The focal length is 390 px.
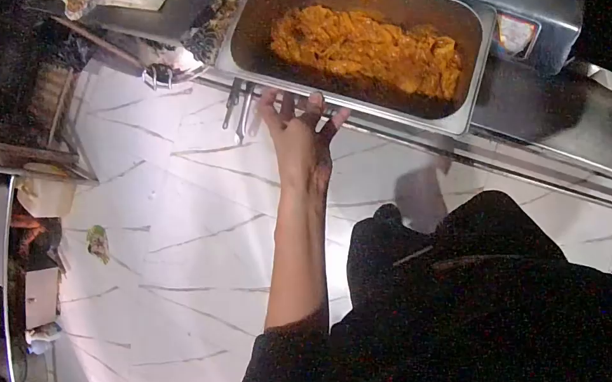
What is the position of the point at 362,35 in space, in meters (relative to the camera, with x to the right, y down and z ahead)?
(0.073, -0.219, 0.516)

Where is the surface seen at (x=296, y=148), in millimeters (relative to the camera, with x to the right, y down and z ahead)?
(-10, -42, 395)

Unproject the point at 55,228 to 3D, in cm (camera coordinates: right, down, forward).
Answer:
(-149.5, 24.1, 193.8)

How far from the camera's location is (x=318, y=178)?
40.7 centimetres

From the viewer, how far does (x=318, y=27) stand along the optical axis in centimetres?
53.4

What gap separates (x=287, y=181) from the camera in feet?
1.30

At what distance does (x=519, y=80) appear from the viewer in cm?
49.8

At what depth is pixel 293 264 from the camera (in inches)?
16.23

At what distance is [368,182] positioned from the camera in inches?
57.54

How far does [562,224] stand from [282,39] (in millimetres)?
1520

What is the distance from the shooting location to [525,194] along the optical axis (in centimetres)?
122.6

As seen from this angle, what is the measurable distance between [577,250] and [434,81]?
1.45 metres

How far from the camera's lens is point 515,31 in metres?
0.44

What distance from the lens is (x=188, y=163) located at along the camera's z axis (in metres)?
1.62
